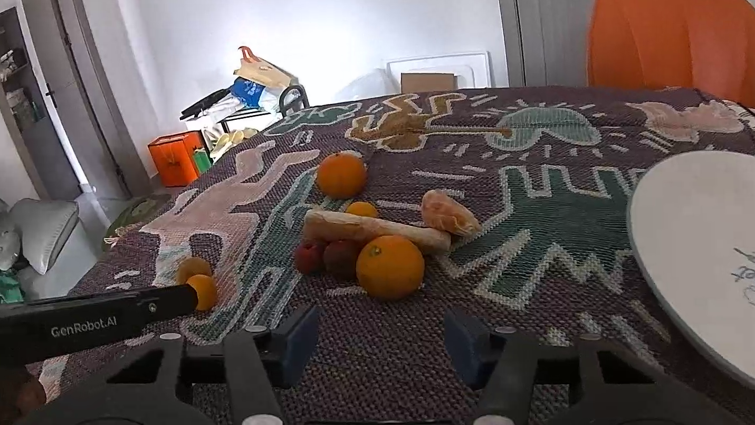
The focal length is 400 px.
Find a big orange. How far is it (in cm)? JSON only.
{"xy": [391, 266], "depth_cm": 21.2}
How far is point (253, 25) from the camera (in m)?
1.779
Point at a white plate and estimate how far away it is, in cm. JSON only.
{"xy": [706, 249], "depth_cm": 18.0}
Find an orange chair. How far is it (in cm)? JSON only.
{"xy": [685, 37], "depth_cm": 52.9}
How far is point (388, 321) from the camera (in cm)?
21.1
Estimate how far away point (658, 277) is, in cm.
14.6
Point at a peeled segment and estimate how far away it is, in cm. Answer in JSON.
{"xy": [448, 215], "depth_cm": 23.3}
